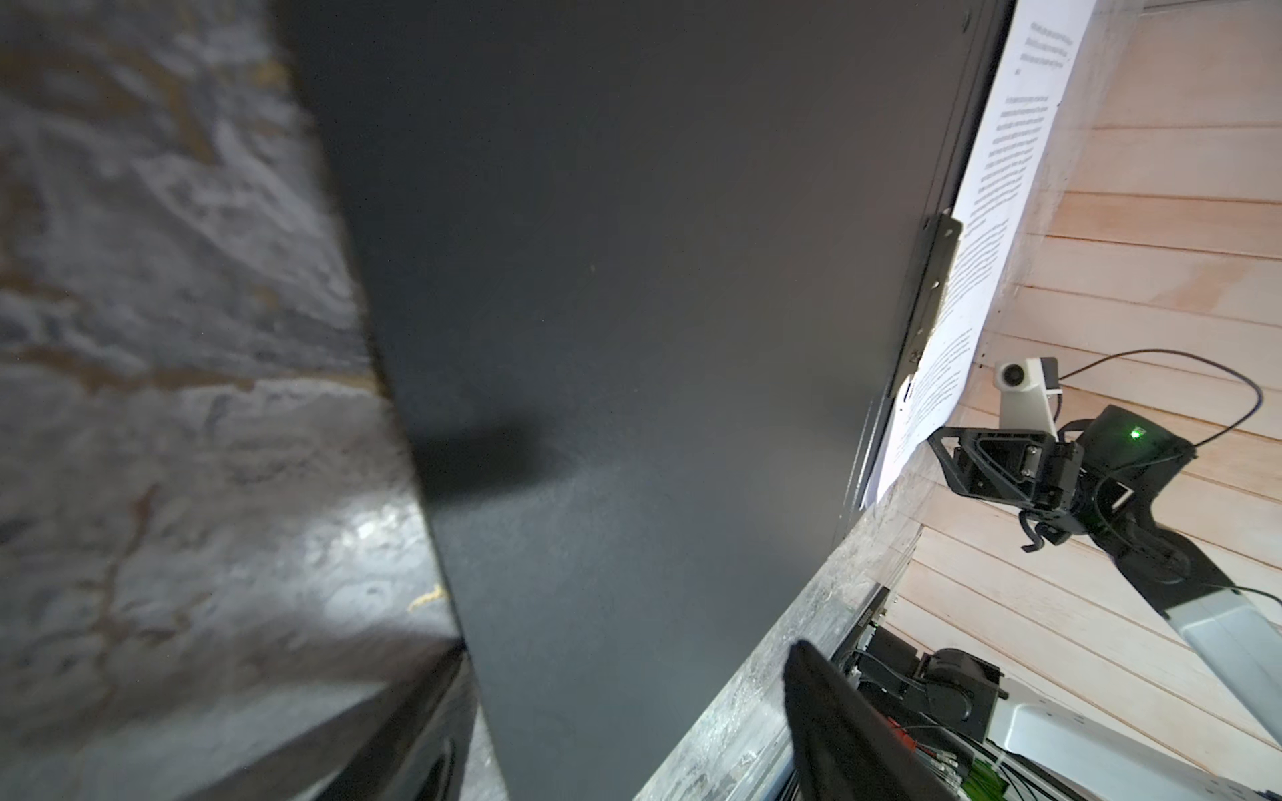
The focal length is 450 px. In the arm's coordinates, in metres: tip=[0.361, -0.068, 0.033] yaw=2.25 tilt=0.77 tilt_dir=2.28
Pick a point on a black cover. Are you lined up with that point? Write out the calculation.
Black cover: pixel (643, 193)
Where the gripper would land, going straight down: (559, 605)
Error right in the picture: about 0.019 m
Error up in the picture: about 0.085 m
Picture right, in the arm's axes = (cos(yaw), sin(yaw)) = (cos(2.25), sin(2.25)) = (-0.628, 0.778)
Picture up, in the arm's axes = (-sin(yaw), cos(yaw)) = (-0.778, -0.628)
Move = error right * picture right + error up * picture up = 0.019 * (-0.628, 0.778) + 0.085 * (-0.778, -0.628) = (-0.078, -0.039) m
Target = tip + move = (0.361, -0.068) + (-0.078, -0.039) = (0.283, -0.107) m
Distance to move = sqrt((-0.078)^2 + (-0.039)^2) = 0.087 m
Lined up (within 0.02 m)? 0.087 >= 0.02, so no
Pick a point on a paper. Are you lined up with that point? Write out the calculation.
Paper: pixel (1048, 26)
Where the gripper would land, going straight down: (559, 605)
Error right in the picture: about 0.310 m
Error up in the picture: about 0.155 m
Picture right, in the arm's axes = (cos(yaw), sin(yaw)) = (cos(2.25), sin(2.25)) = (-0.628, 0.778)
Picture up, in the arm's axes = (-sin(yaw), cos(yaw)) = (-0.778, -0.628)
Move = error right * picture right + error up * picture up = 0.310 * (-0.628, 0.778) + 0.155 * (-0.778, -0.628) = (-0.315, 0.144) m
Target = tip + move = (0.361, -0.068) + (-0.315, 0.144) = (0.046, 0.076) m
Distance to move = sqrt((-0.315)^2 + 0.144^2) = 0.346 m
Lined up (within 0.02 m)? 0.346 >= 0.02, so no
